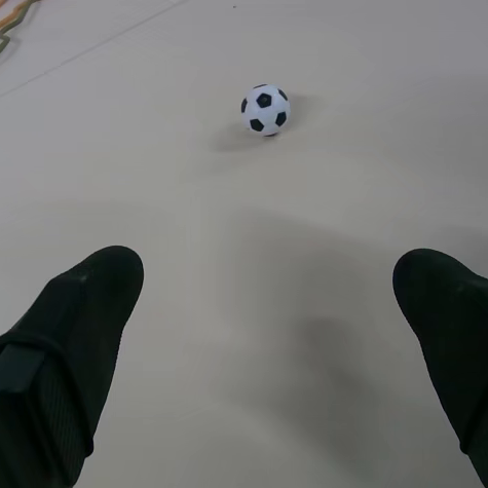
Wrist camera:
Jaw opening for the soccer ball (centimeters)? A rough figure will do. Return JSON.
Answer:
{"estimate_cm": 2}
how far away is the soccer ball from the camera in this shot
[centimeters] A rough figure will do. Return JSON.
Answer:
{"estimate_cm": 18}
